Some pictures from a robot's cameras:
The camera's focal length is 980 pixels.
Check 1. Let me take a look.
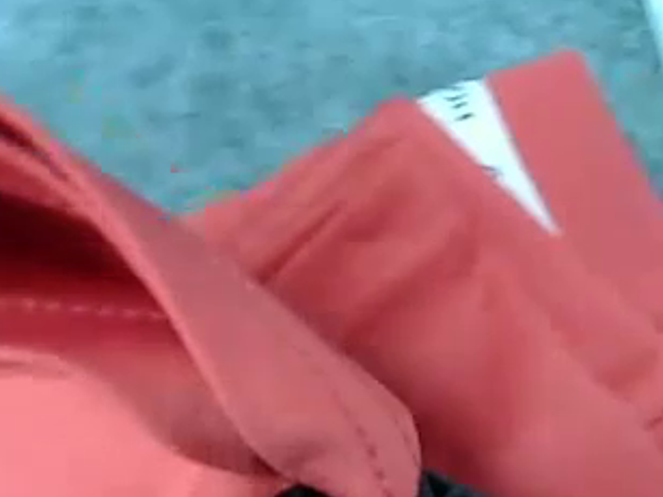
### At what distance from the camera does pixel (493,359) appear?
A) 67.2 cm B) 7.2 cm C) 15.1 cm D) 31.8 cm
C

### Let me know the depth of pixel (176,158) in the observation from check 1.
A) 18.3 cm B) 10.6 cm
A

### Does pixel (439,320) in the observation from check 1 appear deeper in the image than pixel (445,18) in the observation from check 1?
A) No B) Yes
A

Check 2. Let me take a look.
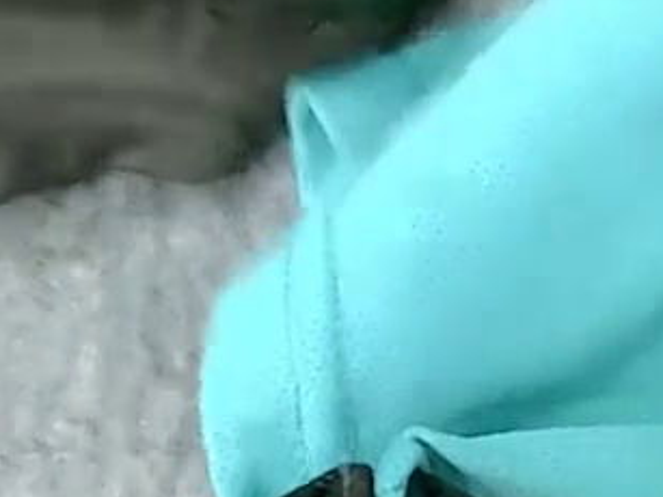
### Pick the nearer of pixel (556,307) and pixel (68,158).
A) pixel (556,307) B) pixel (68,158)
A

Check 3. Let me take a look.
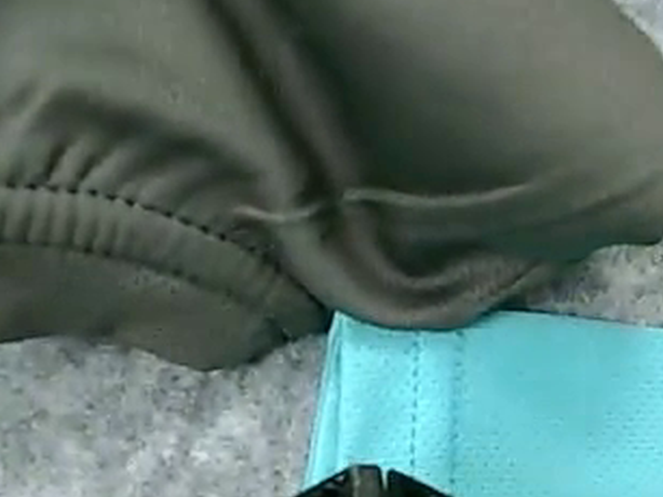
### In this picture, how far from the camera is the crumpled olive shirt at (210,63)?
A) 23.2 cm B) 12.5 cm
B

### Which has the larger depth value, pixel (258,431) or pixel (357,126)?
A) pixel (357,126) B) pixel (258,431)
B

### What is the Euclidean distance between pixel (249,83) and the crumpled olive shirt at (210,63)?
0.5 cm

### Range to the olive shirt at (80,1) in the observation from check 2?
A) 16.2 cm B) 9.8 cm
A

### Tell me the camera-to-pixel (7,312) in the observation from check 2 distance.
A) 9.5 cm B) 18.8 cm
B

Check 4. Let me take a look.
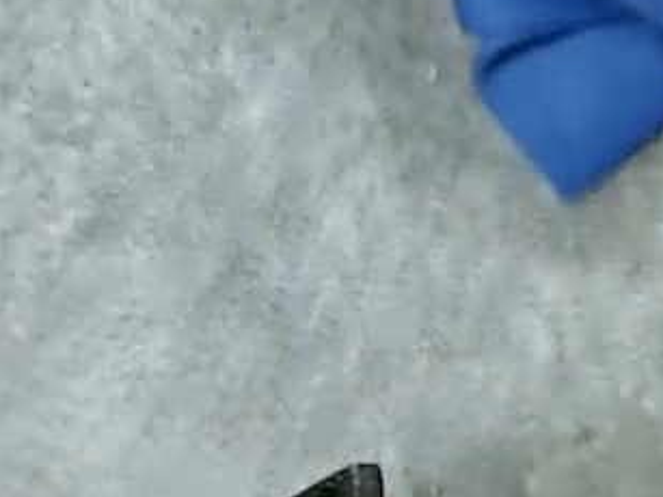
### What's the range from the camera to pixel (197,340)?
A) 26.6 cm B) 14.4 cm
B

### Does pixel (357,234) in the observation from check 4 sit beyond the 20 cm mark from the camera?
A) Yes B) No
B

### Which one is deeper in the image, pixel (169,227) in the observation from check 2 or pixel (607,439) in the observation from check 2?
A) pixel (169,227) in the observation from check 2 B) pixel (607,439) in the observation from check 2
A

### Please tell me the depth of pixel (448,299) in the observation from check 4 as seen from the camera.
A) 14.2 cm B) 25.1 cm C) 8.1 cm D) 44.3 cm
A

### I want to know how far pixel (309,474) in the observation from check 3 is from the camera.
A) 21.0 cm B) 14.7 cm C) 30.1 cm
B

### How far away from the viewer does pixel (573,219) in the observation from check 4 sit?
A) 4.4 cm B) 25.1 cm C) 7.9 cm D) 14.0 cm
D

